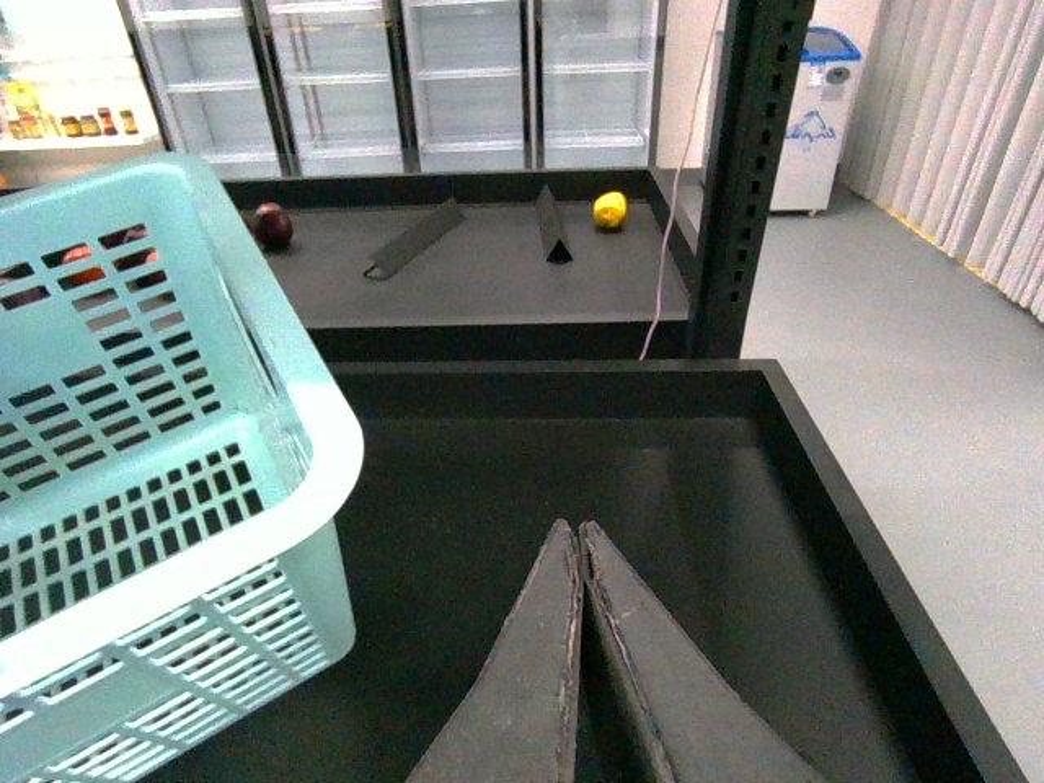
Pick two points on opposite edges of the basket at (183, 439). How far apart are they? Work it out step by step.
Physical size ≈ 31.7 cm
Edge pixels: (181, 155), (181, 752)
Size in pixels = 752 - 155 = 597 px
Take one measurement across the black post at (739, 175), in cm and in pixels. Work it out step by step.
Physical size ≈ 6.8 cm
Edge pixels: (709, 169), (773, 182)
Size in pixels = √((773 - 709)² + (182 - 169)²) = 65 px
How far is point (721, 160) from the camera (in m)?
0.689
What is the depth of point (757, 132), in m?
0.642
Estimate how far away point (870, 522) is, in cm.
55.9
